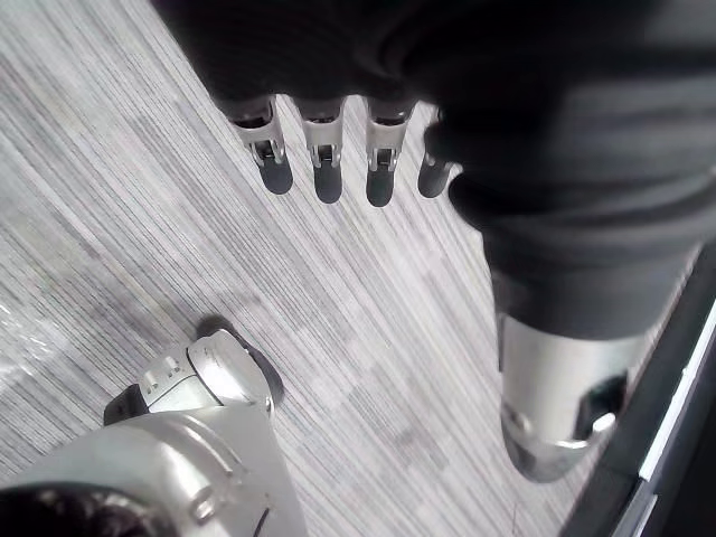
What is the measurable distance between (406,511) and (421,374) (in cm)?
31.2

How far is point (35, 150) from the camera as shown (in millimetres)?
445

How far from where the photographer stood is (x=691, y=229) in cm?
6.2

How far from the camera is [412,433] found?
0.78 meters

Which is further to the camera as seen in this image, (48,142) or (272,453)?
(48,142)

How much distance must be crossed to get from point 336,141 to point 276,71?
2.52 inches

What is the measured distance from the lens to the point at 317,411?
65.2 cm

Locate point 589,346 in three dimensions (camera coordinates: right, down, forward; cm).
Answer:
(5.2, 1.6, 8.1)

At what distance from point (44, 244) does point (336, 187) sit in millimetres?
505

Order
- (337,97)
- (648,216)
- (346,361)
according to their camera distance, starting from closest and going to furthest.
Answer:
(648,216) < (337,97) < (346,361)

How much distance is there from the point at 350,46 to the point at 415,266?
69.7 centimetres

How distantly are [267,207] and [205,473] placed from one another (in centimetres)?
45.9

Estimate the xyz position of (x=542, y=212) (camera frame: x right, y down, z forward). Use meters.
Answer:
(0.033, -0.013, 0.065)

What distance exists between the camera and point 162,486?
7.40 inches

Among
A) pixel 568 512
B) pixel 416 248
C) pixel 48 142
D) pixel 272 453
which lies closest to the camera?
pixel 272 453

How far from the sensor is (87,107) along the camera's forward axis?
470 mm

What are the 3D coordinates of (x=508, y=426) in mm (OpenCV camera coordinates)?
(48, 51, 117)

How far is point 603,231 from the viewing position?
0.06m

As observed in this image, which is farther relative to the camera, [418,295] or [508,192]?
[418,295]

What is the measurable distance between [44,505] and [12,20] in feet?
1.98

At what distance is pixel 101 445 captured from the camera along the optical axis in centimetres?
19.3

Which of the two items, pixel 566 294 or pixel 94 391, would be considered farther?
pixel 94 391

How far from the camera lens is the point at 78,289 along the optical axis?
47.4cm
